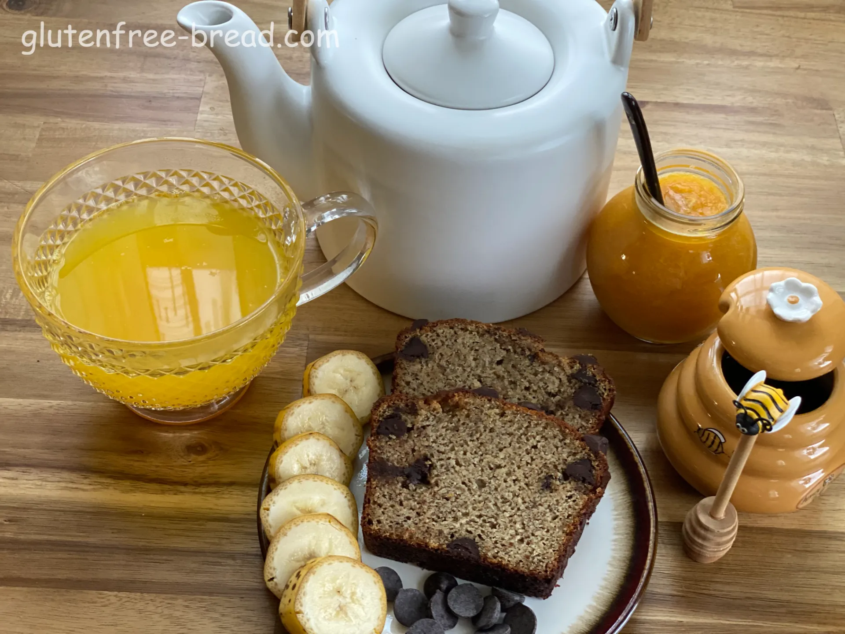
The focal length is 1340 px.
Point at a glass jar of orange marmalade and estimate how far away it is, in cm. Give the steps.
Position in the image: (671, 248)
Edge pixels: (630, 333), (718, 157)
Size in the image = sqrt((718 - 630)**2 + (333 - 157)**2) = 197 px
Actual size ~ 8.6 cm
Depth = focal length * actual size / size in the image = 1340 * 8.6 / 197 = 58.5 cm
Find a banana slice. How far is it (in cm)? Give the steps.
Position in the image: (307, 502)
Edge pixels: (261, 506), (354, 499)
Size in the image = sqrt((354 - 261)**2 + (506 - 499)**2) = 93 px
Actual size ~ 3.7 cm
Depth = focal length * actual size / size in the image = 1340 * 3.7 / 93 = 53.3 cm
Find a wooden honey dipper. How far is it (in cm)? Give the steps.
Position in the image: (719, 509)
Edge pixels: (696, 560), (771, 387)
Size in the image = sqrt((771 - 696)**2 + (560 - 387)**2) = 189 px
Actual size ~ 7.3 cm
Depth = focal length * actual size / size in the image = 1340 * 7.3 / 189 = 51.8 cm
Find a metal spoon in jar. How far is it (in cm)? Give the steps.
Position in the image: (642, 145)
Edge pixels: (627, 92), (661, 204)
Size in the image = sqrt((661 - 627)**2 + (204 - 92)**2) = 117 px
Actual size ~ 4.9 cm
Depth = focal length * actual size / size in the image = 1340 * 4.9 / 117 = 56.1 cm
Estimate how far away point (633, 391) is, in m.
0.607
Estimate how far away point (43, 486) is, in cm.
57.2
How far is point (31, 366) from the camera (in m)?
0.607
